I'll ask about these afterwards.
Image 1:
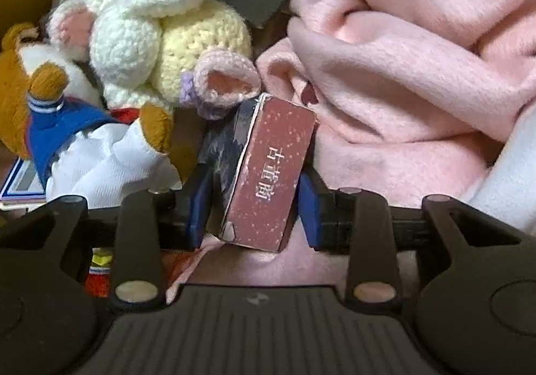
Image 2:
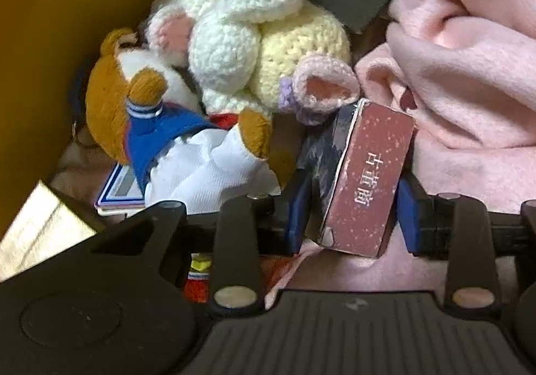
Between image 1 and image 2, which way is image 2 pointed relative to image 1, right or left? left
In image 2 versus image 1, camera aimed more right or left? left
